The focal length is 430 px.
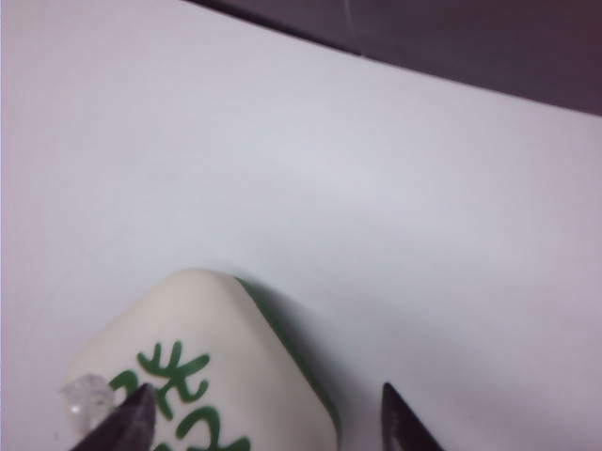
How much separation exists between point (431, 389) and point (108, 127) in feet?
0.83

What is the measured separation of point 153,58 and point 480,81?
0.21 meters

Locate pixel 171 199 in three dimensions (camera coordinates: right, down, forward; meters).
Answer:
(-0.083, -0.015, 0.262)

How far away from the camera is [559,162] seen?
21.4 centimetres

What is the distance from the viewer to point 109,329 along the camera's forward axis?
0.19 m

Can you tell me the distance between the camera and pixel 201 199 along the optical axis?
25.8 centimetres

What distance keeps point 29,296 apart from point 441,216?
251 millimetres

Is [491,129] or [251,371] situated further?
[491,129]

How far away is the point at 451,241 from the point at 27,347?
254mm

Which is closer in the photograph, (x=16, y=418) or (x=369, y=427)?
(x=369, y=427)

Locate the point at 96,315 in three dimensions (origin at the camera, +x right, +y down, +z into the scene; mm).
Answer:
(-124, 54, 253)

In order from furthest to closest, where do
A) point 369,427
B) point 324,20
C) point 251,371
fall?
point 324,20, point 369,427, point 251,371

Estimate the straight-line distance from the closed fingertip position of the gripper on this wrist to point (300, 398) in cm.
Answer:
7.8

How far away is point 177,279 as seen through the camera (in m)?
0.19

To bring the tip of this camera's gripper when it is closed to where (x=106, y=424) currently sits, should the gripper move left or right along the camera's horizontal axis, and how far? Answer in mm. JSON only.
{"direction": "left", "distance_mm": 29}

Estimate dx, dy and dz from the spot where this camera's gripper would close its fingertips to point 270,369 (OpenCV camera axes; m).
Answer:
(-0.005, 0.020, 0.071)

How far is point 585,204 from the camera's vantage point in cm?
20.6

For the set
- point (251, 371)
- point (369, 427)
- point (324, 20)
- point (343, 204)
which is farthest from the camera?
point (324, 20)

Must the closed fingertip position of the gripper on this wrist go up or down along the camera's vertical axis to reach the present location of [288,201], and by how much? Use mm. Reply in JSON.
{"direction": "up", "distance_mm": 50}

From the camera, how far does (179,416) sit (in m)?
0.16

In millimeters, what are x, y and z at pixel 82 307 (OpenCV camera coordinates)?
(-134, 50, 257)

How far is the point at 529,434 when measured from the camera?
0.617 ft

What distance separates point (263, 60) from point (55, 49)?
0.17m

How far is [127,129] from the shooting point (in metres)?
0.28

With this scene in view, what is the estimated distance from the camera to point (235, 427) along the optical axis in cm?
15.5

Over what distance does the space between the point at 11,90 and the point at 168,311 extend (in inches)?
10.11

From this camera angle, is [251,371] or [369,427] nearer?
[251,371]
